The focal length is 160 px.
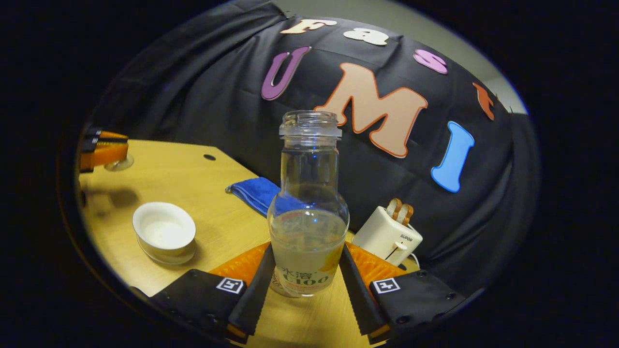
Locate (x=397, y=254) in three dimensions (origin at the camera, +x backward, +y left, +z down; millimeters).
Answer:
(-260, -190, 189)

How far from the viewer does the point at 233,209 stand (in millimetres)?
337

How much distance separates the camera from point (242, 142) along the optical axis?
2.078ft

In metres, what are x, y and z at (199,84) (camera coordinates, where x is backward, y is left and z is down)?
(-0.534, 0.611, -0.586)

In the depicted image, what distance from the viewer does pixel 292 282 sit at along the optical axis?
10.8 centimetres

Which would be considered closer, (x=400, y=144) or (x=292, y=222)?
(x=292, y=222)

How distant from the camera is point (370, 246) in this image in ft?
0.966

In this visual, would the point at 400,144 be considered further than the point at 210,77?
No

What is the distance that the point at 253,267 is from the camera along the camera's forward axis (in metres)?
0.090

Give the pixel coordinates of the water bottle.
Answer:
(308, 227)

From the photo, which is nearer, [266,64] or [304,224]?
[304,224]

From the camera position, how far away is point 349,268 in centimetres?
9.6

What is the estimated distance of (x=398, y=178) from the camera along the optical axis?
456mm

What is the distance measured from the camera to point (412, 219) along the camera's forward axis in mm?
451

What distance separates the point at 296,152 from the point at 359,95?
20.12 inches

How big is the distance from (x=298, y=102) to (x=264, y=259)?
58.1cm

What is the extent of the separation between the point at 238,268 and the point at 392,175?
19.82 inches

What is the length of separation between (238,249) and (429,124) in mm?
672
